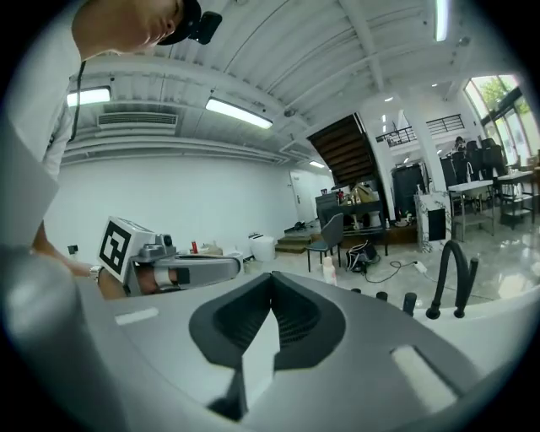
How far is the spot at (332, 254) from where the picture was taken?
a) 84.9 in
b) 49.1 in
a) 84.9 in
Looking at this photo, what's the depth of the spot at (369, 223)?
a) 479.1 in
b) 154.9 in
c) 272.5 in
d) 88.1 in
d) 88.1 in
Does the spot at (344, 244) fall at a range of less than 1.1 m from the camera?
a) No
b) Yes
a) No
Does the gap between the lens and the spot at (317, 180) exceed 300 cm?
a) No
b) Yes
b) Yes
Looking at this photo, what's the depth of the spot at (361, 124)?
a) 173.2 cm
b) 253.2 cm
b) 253.2 cm
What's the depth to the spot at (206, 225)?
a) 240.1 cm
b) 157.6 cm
a) 240.1 cm
